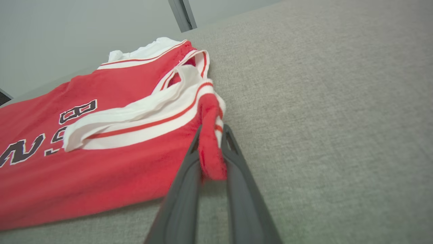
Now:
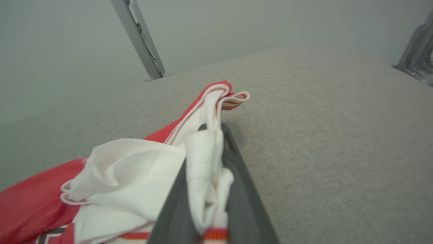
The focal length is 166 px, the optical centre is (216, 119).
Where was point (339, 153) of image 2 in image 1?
[382, 46]
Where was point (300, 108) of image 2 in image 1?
[344, 23]
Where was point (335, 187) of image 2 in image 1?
[378, 65]
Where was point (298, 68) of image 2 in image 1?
out of view
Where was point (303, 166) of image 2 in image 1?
[348, 55]
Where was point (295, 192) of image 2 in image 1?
[342, 70]
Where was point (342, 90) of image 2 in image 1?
[385, 10]
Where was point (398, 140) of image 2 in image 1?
out of view
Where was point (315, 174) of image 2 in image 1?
[360, 59]
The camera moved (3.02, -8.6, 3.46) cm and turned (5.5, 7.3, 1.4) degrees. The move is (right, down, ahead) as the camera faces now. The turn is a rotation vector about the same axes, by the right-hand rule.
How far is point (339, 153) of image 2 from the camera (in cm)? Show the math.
Match in image 1: (382, 46)
Lens distortion: too large to triangulate
Estimated depth: about 13.9 cm
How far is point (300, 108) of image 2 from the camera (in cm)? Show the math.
Match in image 1: (344, 23)
Lens distortion: too large to triangulate
Estimated depth: about 18.4 cm
